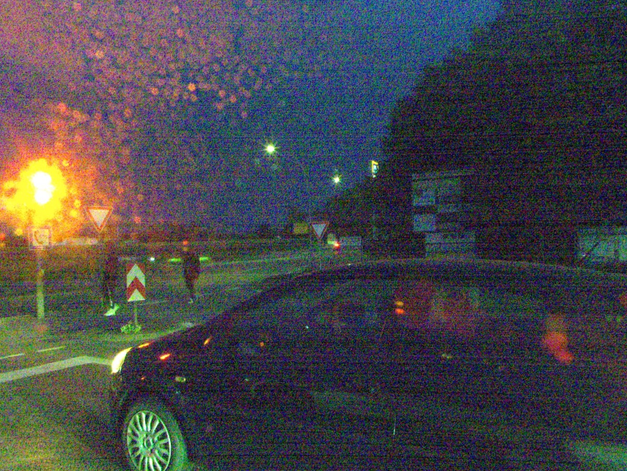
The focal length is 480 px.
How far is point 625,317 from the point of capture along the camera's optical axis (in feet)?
6.63

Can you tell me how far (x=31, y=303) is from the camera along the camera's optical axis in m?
15.6

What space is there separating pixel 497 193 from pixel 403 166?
6.75 metres

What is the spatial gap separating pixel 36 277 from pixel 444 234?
86.5 feet

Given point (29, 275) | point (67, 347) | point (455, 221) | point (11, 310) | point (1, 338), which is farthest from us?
point (29, 275)

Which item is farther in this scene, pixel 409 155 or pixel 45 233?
pixel 409 155

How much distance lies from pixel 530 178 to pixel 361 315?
19647 millimetres

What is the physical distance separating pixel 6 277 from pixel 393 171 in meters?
25.4

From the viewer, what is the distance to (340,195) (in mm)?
55790

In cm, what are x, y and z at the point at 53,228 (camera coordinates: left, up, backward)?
(666, 17, -1175)

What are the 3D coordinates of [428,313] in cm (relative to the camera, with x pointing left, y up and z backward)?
(-59, -38, -246)

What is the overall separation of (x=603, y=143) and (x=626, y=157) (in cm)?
333

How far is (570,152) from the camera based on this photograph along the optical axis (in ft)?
64.3

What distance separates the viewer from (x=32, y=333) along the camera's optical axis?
9.48 m

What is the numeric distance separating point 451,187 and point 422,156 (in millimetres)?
2880

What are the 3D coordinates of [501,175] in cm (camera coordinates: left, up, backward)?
(-796, 242, -2102)

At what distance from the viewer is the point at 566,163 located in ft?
65.0

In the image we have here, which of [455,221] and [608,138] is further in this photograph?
[455,221]

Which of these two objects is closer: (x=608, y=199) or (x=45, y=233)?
(x=45, y=233)

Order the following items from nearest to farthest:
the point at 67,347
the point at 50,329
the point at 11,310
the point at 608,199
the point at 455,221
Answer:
1. the point at 67,347
2. the point at 50,329
3. the point at 11,310
4. the point at 608,199
5. the point at 455,221

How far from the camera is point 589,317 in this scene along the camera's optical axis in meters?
2.03

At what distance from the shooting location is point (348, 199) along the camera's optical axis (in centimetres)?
5496

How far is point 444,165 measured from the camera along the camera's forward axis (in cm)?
2576
